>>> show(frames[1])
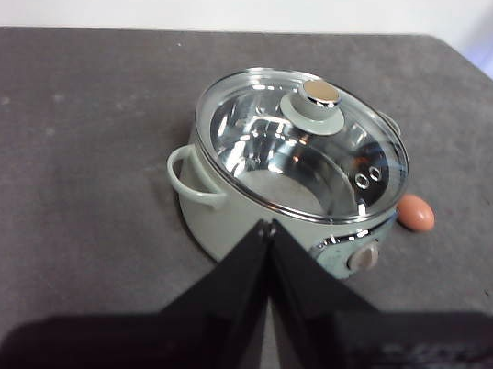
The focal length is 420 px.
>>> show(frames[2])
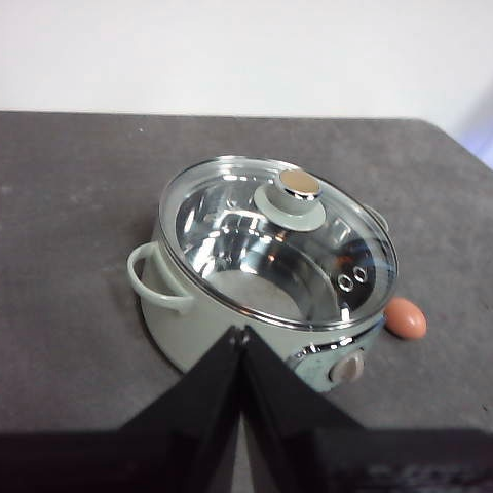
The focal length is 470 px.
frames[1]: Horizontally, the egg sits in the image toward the right.
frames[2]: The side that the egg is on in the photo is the right.
